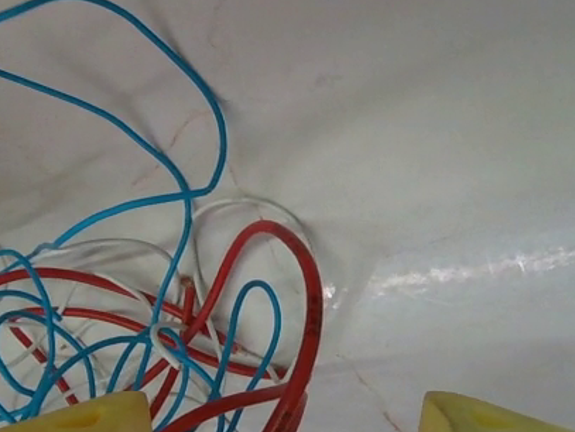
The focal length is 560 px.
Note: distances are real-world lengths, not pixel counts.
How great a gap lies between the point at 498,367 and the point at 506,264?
0.03m

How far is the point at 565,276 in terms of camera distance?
130mm

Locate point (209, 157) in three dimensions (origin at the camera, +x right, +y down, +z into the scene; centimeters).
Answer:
(-2.2, -1.6, 15.5)

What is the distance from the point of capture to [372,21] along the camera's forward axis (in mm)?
122

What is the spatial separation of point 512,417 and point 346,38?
85 millimetres

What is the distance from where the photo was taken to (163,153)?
0.529 ft

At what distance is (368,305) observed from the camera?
0.16 metres

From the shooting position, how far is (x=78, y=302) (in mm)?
209

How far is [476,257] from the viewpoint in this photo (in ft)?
0.45

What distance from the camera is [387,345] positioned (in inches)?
6.27

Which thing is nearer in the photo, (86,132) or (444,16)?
(444,16)

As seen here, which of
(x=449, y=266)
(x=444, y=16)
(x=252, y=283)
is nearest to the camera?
(x=444, y=16)

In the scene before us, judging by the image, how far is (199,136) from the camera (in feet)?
0.50

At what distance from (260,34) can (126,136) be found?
5.5 cm

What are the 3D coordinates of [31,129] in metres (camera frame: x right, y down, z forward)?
(-0.083, -0.028, 0.178)

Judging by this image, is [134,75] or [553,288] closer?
[553,288]

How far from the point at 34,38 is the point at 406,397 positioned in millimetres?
152
